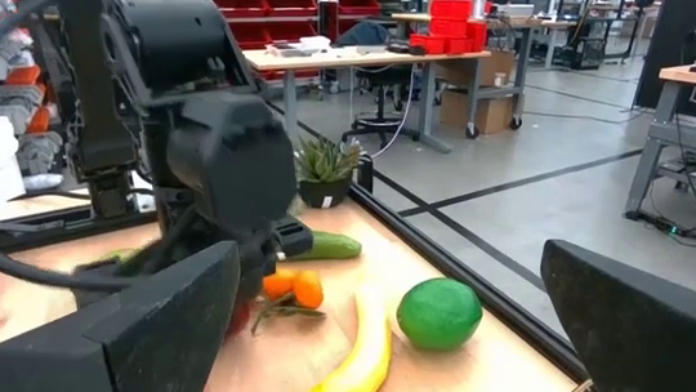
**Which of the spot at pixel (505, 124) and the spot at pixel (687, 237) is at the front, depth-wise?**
spot at pixel (687, 237)

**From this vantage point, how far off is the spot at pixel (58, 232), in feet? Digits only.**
1.9

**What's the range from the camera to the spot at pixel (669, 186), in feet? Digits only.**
8.9

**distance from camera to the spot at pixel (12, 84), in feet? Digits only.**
7.8

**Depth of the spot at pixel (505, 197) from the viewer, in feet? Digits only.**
8.5

